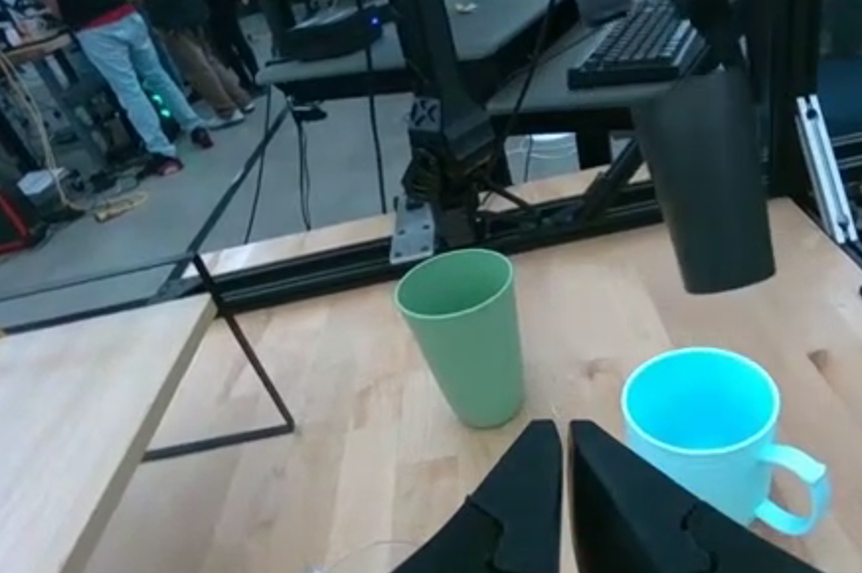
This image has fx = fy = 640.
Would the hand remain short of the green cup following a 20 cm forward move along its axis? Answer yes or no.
yes

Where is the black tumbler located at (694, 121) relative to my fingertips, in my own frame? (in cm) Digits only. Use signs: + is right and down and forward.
+10.2, -4.9, +30.6

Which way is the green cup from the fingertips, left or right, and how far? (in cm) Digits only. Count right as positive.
-5.1

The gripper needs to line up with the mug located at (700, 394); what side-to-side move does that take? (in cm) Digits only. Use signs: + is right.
+11.2

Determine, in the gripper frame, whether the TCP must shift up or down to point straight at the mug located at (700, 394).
down

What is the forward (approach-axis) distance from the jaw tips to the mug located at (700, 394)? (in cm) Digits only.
27.0

